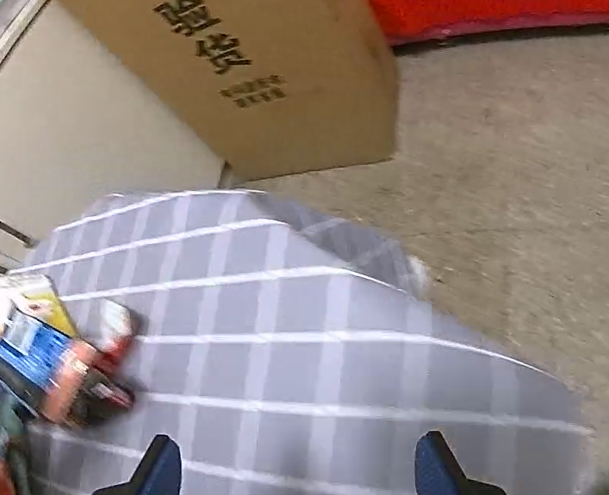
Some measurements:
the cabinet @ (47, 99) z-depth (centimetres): 81.4
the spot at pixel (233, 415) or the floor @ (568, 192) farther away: floor @ (568, 192)
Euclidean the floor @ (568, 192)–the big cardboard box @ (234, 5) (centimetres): 77.2
